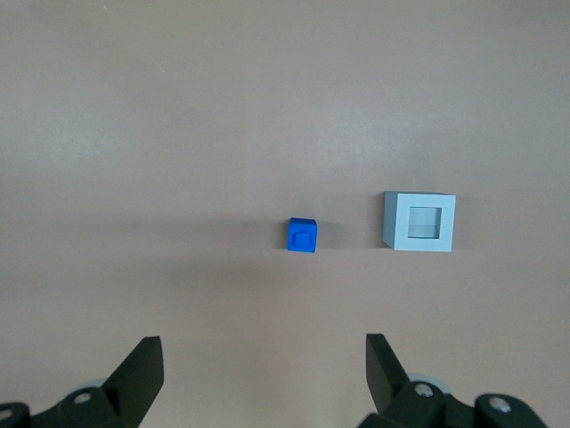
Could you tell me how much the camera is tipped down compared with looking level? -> 82 deg
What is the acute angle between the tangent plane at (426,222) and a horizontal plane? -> 3 deg
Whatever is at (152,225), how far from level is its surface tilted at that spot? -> 0 deg
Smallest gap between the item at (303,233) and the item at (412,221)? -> 11.5 cm
